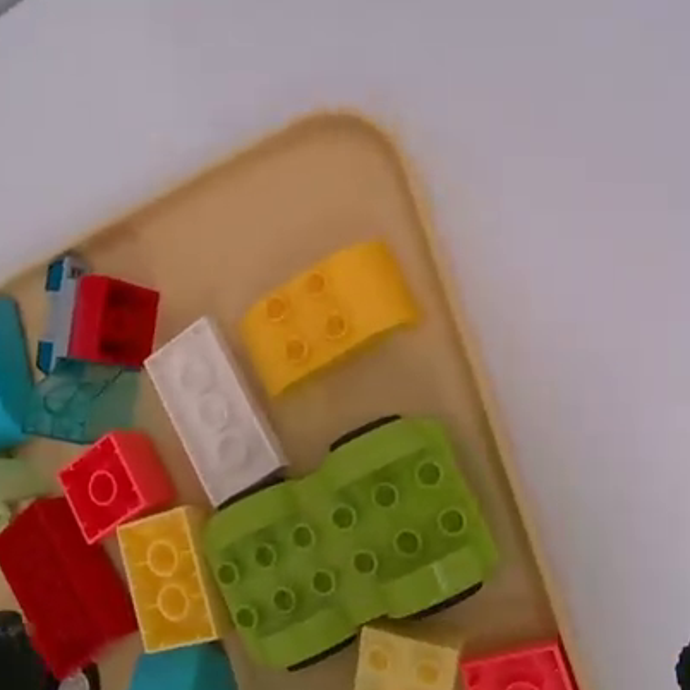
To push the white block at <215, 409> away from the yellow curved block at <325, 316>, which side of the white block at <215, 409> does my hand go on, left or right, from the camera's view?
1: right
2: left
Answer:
1
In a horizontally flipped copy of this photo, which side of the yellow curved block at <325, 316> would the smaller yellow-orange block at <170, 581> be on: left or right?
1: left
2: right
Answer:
2
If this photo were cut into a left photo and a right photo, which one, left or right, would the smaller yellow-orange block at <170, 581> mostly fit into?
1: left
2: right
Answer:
1
